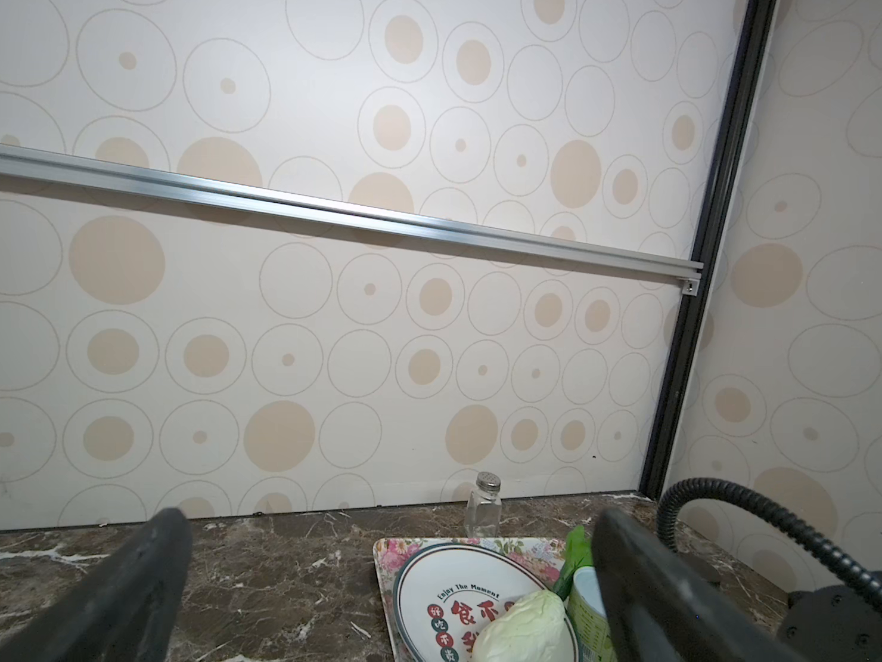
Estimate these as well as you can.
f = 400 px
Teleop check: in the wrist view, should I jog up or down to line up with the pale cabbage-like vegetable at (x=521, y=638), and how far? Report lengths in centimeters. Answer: Down by 35.0 cm
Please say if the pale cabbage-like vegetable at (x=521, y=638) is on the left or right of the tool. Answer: Right
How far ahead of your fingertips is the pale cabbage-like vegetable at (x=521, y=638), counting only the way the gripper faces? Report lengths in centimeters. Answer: Approximately 14.2 cm
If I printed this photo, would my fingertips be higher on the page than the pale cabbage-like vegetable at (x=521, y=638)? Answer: Yes
